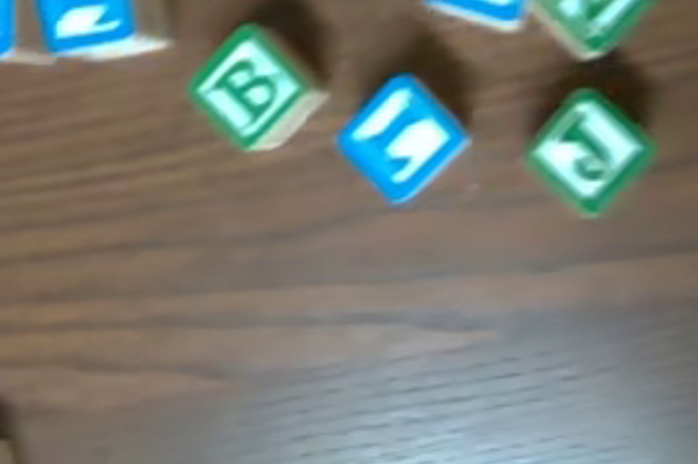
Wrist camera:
- Quick one: is the blue block located at x=406, y=138 under 6 centimetres wide? Write 1 for yes and 0 for no.
= 1
- How far into the scene is the blue block located at x=406, y=138, counting from the camera (cm)? No need to be exact. Number only.
= 27
